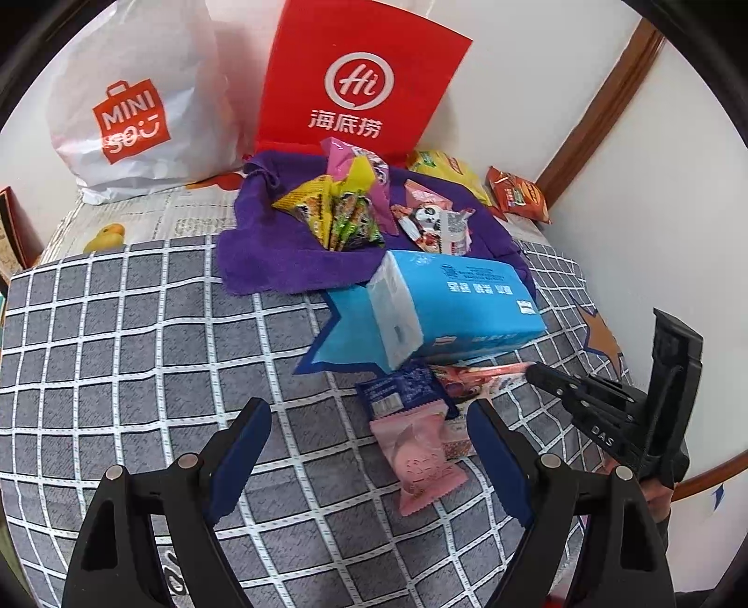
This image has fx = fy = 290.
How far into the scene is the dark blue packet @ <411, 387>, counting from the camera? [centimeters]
20.4 cm
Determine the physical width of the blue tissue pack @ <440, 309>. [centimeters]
9.2 cm
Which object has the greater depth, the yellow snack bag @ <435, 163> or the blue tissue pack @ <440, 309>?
The yellow snack bag
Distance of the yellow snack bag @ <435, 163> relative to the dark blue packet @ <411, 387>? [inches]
15.6 in
